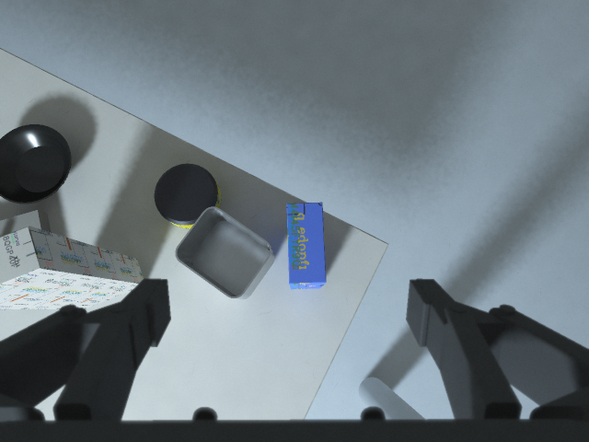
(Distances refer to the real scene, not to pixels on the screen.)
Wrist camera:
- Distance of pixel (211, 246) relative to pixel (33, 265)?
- ~26cm
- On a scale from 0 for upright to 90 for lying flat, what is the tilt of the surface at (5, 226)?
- ~90 degrees
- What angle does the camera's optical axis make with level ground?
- ~79 degrees
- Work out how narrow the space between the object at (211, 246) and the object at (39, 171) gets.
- ~19cm
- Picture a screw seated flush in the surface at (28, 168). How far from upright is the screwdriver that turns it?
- ~0 degrees
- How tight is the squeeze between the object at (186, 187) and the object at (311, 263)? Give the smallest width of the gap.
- ~10cm
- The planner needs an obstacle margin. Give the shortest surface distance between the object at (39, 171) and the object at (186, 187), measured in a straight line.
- ~12cm
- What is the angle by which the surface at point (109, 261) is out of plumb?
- ~0 degrees
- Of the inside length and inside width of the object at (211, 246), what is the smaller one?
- ~8cm
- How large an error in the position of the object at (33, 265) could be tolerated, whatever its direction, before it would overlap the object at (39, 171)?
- ~12cm
